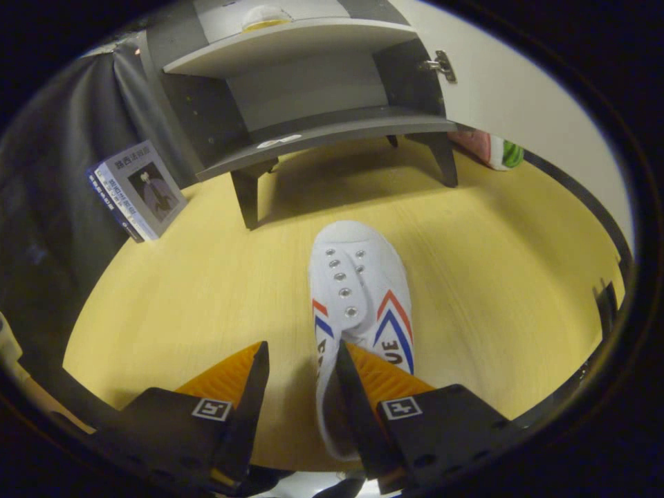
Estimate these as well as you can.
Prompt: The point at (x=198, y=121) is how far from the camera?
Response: 21.8 cm, roughly.

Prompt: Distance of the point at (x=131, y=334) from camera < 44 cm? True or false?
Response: True.

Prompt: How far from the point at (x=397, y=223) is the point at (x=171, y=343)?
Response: approx 33.5 cm

